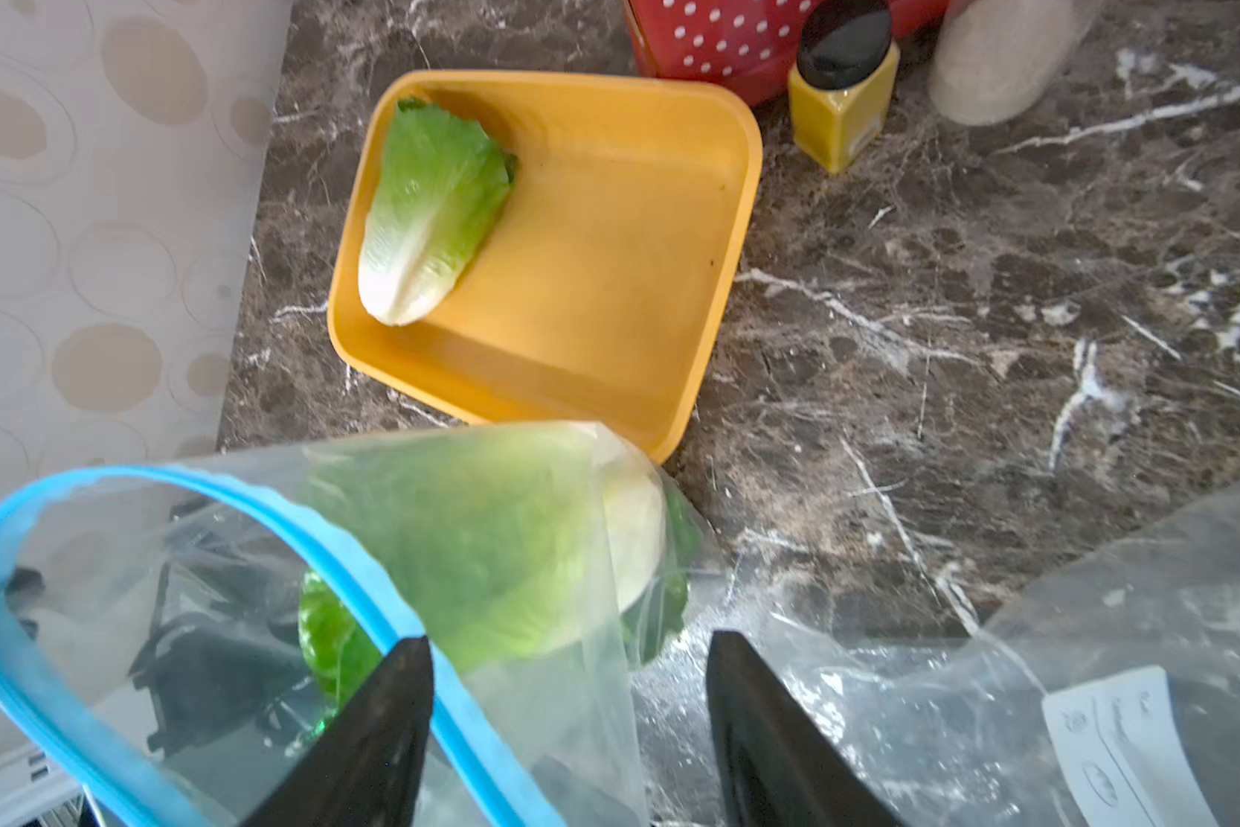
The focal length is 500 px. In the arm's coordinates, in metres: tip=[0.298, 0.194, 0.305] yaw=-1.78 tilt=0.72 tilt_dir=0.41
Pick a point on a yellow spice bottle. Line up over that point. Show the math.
Yellow spice bottle: pixel (843, 80)
Where the gripper would land: (757, 494)
Error right in the image ≈ 0.059 m
Error up in the image ≈ 0.211 m
Image right, in the arm's axes = (cos(yaw), sin(yaw)) = (cos(-1.78), sin(-1.78)) = (-0.208, -0.978)
Image up, in the arm's axes = (-sin(yaw), cos(yaw)) = (0.978, -0.208)
Move = error right × image right + error up × image up = 0.059 × (-0.208, -0.978) + 0.211 × (0.978, -0.208) = (0.194, -0.102) m
Goal = tip + move = (0.298, 0.194) + (0.194, -0.102) = (0.492, 0.092) m
Length of the move = √(0.194² + (-0.102)²) = 0.219 m
Lined up already (within 0.02 m)? 0.219 ≥ 0.02, so no
